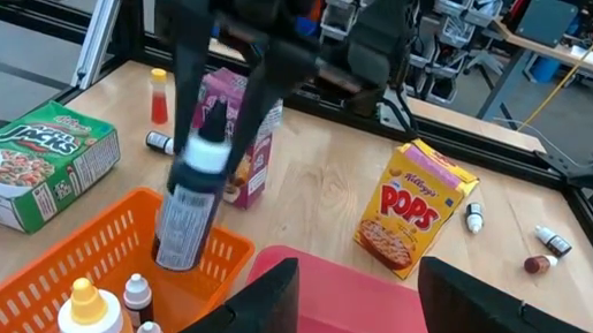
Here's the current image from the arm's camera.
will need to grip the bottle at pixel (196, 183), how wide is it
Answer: about 3.2 centimetres
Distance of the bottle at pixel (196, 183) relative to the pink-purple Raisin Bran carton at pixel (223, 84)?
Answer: about 15.0 centimetres
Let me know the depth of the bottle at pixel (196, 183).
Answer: about 21.7 centimetres
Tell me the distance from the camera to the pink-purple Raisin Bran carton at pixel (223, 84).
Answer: about 33.2 centimetres
